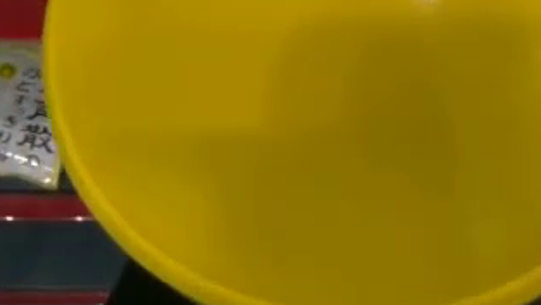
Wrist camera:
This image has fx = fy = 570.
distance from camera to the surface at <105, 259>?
110.5 cm
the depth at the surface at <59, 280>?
109.4 cm
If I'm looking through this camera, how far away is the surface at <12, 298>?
110.7 cm
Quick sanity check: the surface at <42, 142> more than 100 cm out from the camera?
no
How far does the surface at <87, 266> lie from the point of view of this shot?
110.1 cm
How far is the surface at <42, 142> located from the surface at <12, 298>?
52.2 cm
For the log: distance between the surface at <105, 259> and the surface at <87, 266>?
3.7 cm
